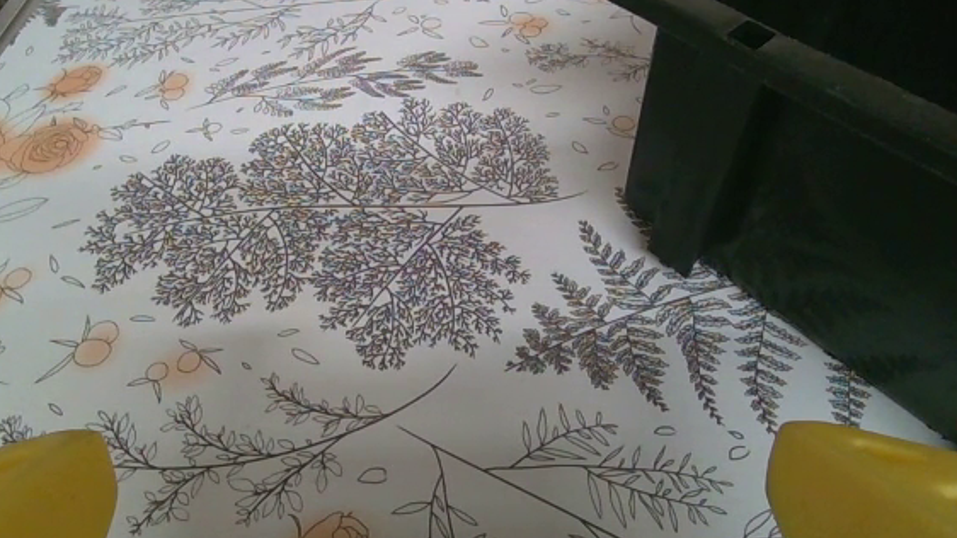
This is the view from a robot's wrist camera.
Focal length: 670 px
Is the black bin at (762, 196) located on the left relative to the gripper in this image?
no
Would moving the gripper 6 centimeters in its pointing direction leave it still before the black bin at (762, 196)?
yes
